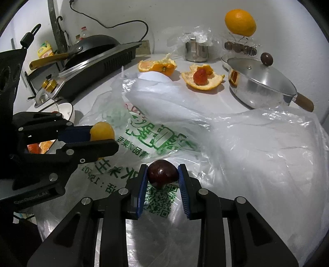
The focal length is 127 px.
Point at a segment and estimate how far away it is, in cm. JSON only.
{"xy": [102, 130], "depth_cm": 10.8}
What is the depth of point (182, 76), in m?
0.249
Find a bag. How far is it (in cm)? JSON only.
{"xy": [156, 136], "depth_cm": 17.8}
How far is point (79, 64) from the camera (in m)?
0.292
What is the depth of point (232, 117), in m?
0.189
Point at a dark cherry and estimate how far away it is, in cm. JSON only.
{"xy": [162, 173], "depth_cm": 10.5}
